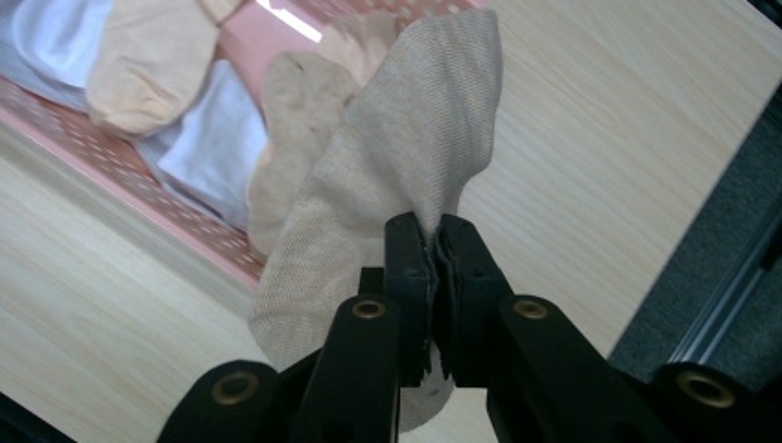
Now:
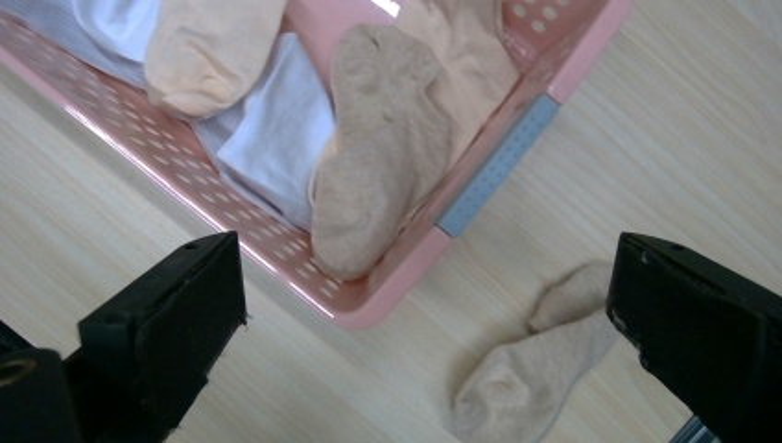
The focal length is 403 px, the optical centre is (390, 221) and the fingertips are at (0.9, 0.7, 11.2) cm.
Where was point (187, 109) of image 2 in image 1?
[128, 127]
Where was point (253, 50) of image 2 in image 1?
[189, 74]
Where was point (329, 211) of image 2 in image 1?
[263, 210]
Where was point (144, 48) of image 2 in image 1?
[86, 76]
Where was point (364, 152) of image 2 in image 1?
[293, 158]
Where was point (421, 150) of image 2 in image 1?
[343, 154]
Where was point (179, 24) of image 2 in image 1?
[120, 54]
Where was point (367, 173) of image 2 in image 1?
[296, 175]
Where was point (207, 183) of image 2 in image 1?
[150, 190]
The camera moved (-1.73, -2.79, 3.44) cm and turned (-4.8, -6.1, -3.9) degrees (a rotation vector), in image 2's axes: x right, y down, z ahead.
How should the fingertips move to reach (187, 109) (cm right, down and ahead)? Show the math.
In image 1: (128, 127)
Lens distortion: small
Without the rotation = (128, 127) rotated by (4.8, 6.1, 3.9) degrees = (188, 82)
Disparity in y = 82 - 109 = -27 px
Pixels from centre = 82 - 221 = -139 px
Depth = (focal length * move down - pixels from centre * move ahead) / disparity = (403 * (-2.79) - (-139) * 3.44) / (-27) = (-1124.37 - (-478.16)) / (-27) = -646.21 / (-27) = 23.9 cm
Right of the camera = (x - centre x) * depth / focal length = (187 - 390) * 23.9 / 403 = -12.0 cm
Down from the camera = (y - centre y) * depth / focal length = (109 - 221) * 23.9 / 403 = -6.6 cm
Offset = (right, down, depth) - fingertips = (-12.0, -6.6, 23.9) - (0.9, 0.7, 11.2) = (-12.9, -7.3, 12.7) cm
Between the fingers? no
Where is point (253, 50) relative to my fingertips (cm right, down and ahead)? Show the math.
In image 1: (189, 74)
Lens distortion: small
Without the rotation = (189, 74) rotated by (4.8, 6.1, 3.9) degrees = (245, 30)
Disparity in y = 30 - 50 = -20 px
Pixels from centre = 30 - 221 = -191 px
Depth = (focal length * move down - pixels from centre * move ahead) / disparity = (403 * (-2.79) - (-191) * 3.44) / (-20) = (-1124.37 - (-657.04)) / (-20) = -467.33 / (-20) = 23.4 cm
Right of the camera = (x - centre x) * depth / focal length = (253 - 390) * 23.4 / 403 = -8.0 cm
Down from the camera = (y - centre y) * depth / focal length = (50 - 221) * 23.4 / 403 = -9.9 cm
Offset = (right, down, depth) - fingertips = (-8.0, -9.9, 23.4) - (0.9, 0.7, 11.2) = (-8.9, -10.6, 12.2) cm
Between the fingers? no
